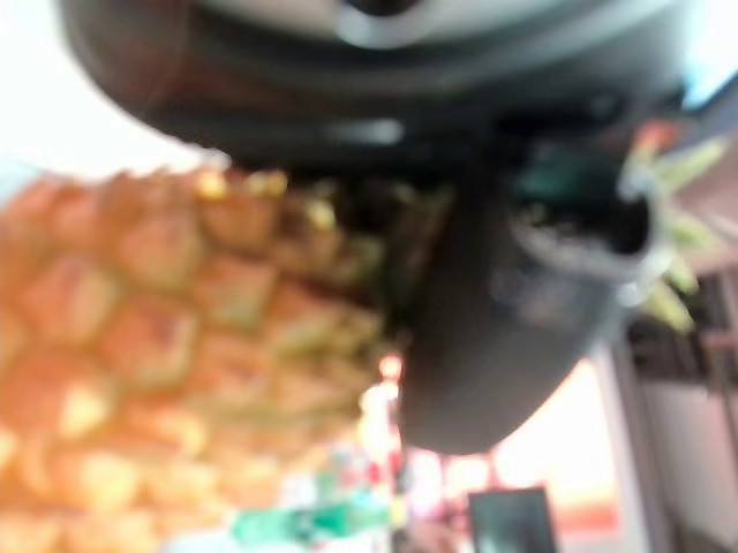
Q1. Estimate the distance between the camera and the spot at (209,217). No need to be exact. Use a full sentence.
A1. The spot at (209,217) lies at roughly 3 inches from the camera.

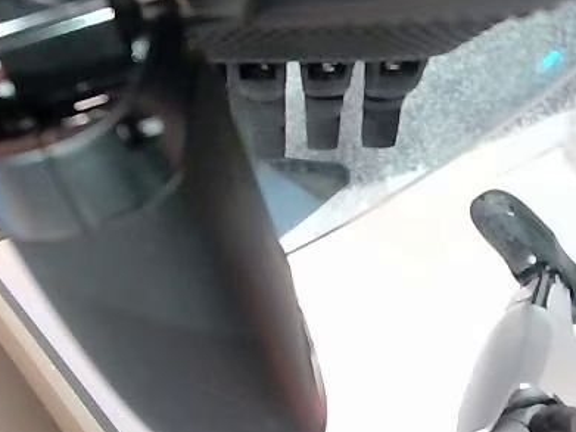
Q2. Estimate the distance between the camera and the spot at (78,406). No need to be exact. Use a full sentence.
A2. The spot at (78,406) lies at roughly 41 inches from the camera.

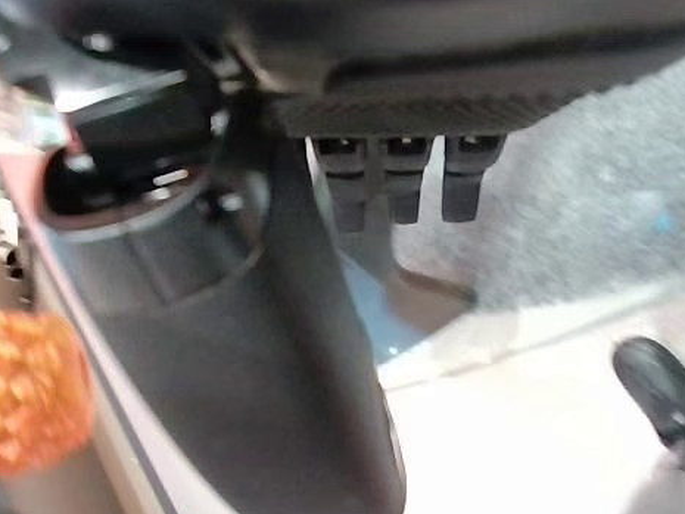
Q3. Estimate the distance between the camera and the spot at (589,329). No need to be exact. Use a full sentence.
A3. The spot at (589,329) lies at roughly 21 inches from the camera.

